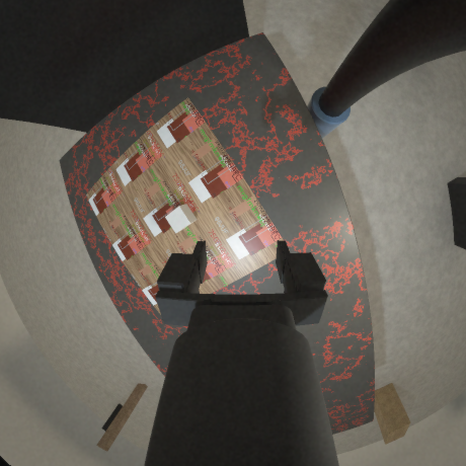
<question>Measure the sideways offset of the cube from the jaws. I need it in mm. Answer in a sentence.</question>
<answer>The left/right gap between the gripper fingers and the cube measures 126 mm to the left.</answer>
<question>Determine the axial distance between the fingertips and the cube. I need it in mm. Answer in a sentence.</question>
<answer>Moving straight along its axis, the tool tip reaches the level of the cube after 257 mm.</answer>
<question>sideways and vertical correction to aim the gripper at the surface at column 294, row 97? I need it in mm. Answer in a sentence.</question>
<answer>Centering the claw on the surface at column 294, row 97 means moving it 117 mm to the right and 184 mm up.</answer>
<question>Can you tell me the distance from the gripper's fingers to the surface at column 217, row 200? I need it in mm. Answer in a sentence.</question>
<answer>The distance from the fingertips to the surface at column 217, row 200 is 306 mm.</answer>
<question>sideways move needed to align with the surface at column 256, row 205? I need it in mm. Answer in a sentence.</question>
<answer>To be in line with the surface at column 256, row 205, the fingertips should slide 34 mm to the right.</answer>
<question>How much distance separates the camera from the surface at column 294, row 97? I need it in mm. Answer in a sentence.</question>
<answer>The distance from the camera to the surface at column 294, row 97 is 401 mm.</answer>
